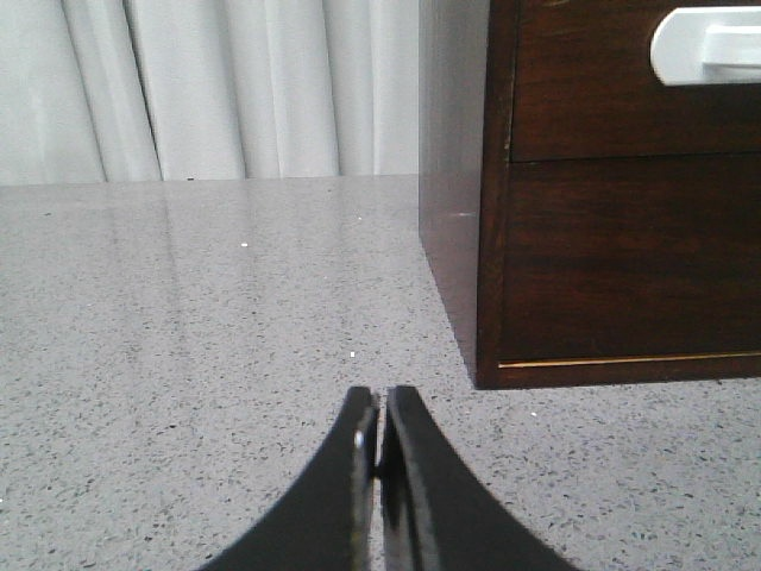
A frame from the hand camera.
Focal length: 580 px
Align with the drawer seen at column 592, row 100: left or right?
Right for the drawer seen at column 592, row 100.
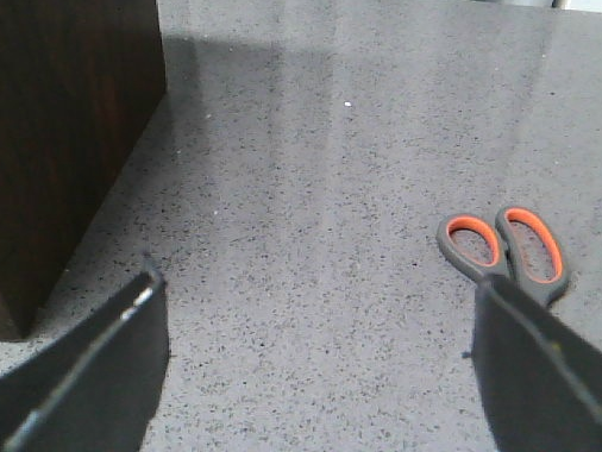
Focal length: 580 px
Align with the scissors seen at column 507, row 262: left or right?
Right for the scissors seen at column 507, row 262.
